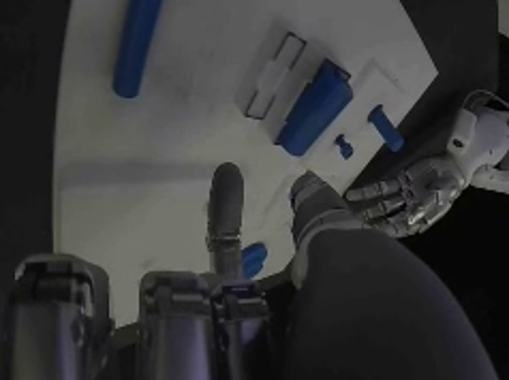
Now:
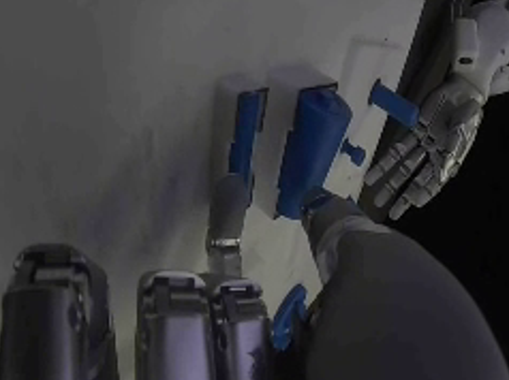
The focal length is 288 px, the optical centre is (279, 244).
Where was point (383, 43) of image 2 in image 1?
[394, 81]
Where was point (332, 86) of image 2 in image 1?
[347, 74]
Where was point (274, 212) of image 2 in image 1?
[276, 139]
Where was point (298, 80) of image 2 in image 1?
[325, 52]
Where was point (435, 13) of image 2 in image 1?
[444, 93]
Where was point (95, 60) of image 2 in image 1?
out of view
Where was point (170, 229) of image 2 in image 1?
[207, 92]
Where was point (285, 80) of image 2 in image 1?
[317, 47]
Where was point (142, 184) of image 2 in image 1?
[209, 44]
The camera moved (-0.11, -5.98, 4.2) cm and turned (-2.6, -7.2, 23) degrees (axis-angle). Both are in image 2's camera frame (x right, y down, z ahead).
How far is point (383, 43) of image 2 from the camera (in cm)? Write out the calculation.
Match in image 1: (394, 81)
Lens distortion: too large to triangulate
Depth by eye ≈ 22.0 cm
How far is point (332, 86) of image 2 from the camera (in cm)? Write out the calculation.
Match in image 1: (347, 74)
Lens distortion: too large to triangulate
Depth by eye ≈ 15.3 cm
